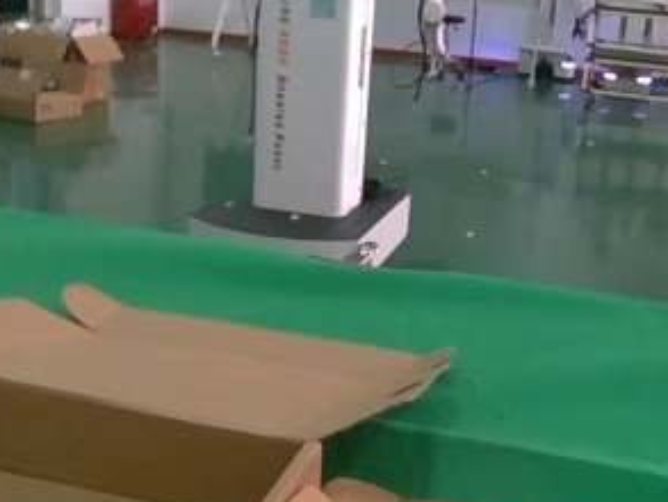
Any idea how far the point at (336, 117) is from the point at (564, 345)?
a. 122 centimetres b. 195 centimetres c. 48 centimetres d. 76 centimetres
b
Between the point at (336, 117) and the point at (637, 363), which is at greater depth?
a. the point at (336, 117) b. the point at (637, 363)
a
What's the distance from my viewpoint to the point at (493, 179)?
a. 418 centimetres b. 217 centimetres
a
